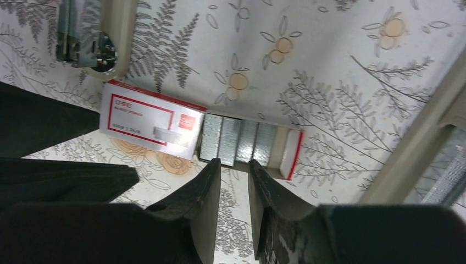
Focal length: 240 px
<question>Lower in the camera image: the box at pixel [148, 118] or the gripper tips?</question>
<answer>The gripper tips.</answer>
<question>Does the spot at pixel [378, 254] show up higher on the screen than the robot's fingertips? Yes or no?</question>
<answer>No.</answer>
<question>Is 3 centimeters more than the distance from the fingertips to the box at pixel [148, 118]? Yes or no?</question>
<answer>No.</answer>
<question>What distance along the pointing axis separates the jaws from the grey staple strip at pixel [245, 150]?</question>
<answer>1.8 centimeters.</answer>
